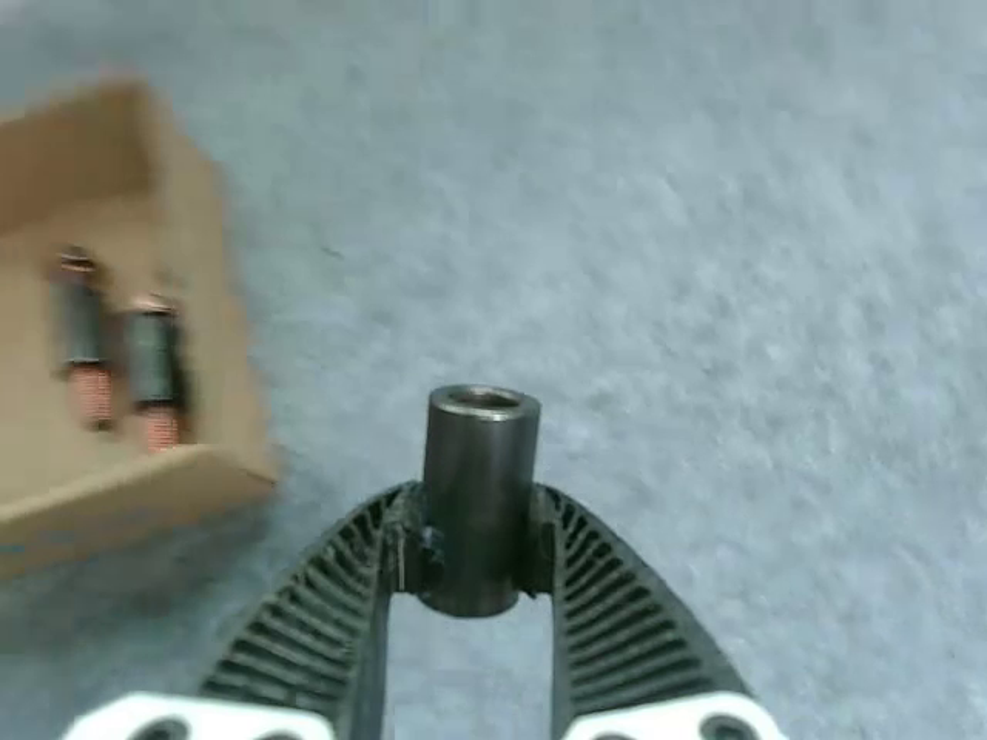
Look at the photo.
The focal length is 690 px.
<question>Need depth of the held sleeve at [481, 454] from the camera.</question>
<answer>roughly 11.5 cm</answer>
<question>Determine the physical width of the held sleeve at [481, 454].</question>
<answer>roughly 1.8 cm</answer>
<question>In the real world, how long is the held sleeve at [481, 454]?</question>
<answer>roughly 4.0 cm</answer>
